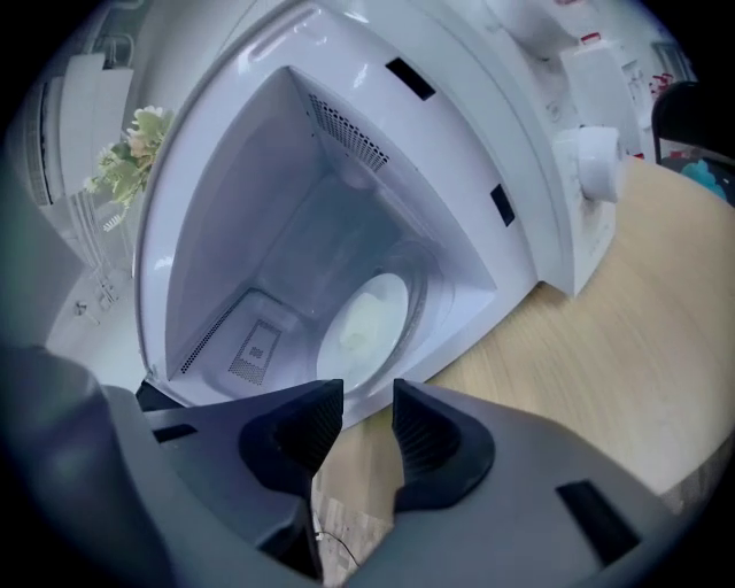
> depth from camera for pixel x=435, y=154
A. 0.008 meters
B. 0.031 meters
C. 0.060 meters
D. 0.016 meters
C
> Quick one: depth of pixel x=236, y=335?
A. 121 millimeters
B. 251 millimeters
B
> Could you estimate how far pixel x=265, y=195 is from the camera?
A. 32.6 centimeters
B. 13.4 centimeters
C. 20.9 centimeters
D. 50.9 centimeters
C
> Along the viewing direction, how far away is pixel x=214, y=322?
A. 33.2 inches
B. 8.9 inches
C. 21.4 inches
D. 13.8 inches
B
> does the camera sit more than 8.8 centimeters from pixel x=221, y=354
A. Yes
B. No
A
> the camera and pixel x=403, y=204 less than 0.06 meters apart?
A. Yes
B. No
B
